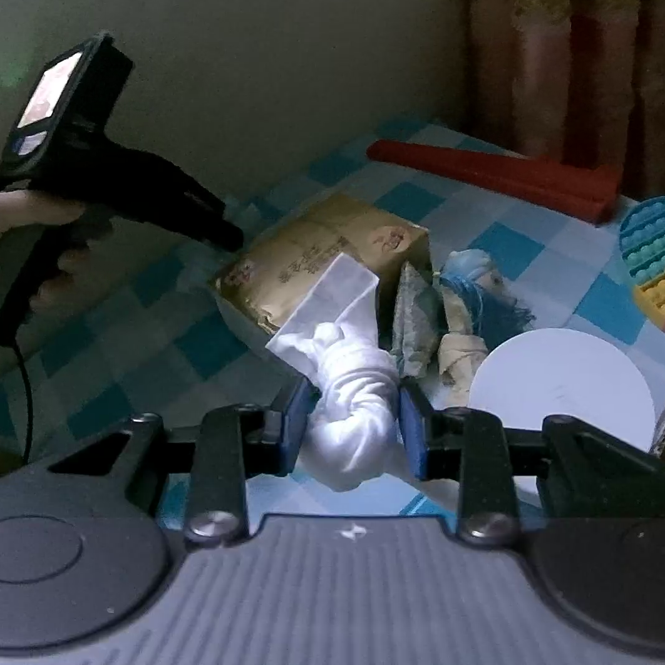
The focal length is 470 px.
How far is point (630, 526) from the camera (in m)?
0.054
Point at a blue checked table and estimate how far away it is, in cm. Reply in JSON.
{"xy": [132, 340], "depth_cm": 35.6}
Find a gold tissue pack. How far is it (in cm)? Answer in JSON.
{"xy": [326, 243], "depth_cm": 31.8}
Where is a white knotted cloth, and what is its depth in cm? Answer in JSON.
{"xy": [351, 384], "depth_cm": 14.7}
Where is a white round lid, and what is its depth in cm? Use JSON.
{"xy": [564, 391], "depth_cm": 20.4}
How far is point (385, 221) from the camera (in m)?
0.327
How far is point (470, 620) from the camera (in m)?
0.043
